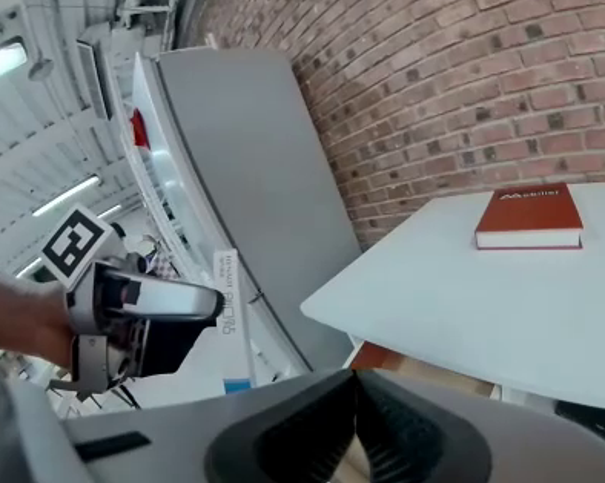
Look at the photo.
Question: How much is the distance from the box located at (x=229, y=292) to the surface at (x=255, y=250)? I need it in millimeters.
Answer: 588

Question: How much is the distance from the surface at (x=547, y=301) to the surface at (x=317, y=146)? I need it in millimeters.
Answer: 925

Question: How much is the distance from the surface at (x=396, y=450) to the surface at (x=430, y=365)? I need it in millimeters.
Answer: 450

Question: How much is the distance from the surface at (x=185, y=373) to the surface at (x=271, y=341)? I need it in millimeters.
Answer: 1798

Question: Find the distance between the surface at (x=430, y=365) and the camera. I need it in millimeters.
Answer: 399

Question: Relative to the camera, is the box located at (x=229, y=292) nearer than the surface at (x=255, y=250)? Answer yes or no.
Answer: Yes

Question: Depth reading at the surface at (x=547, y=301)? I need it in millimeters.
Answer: 162

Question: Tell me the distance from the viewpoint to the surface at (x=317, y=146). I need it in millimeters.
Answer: 936

